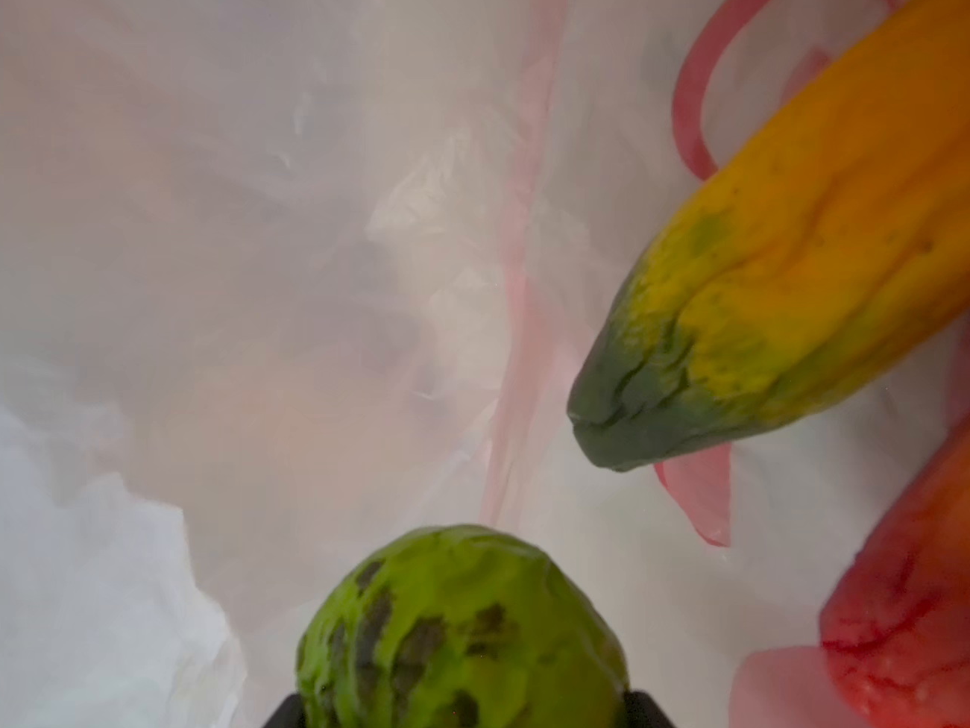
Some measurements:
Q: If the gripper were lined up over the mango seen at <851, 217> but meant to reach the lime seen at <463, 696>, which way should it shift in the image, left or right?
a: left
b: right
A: a
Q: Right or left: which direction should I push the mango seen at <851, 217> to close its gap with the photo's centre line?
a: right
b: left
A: b
